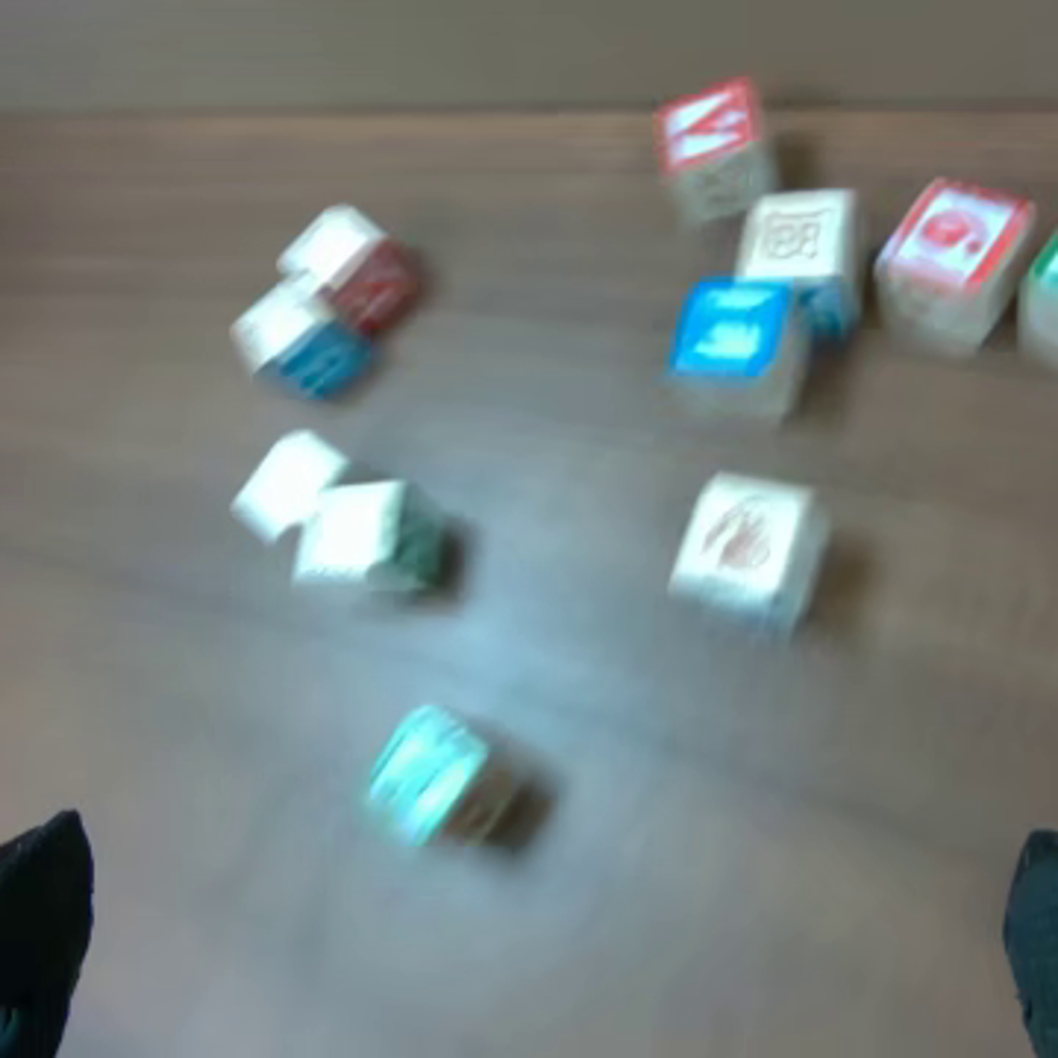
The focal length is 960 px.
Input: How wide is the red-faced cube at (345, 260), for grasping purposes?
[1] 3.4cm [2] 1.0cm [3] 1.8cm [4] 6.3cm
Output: [1]
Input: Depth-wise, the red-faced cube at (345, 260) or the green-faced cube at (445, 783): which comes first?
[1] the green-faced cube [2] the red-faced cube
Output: [1]
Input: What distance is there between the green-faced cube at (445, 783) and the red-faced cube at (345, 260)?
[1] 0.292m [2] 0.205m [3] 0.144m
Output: [2]
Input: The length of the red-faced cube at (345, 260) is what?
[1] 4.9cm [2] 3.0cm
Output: [1]
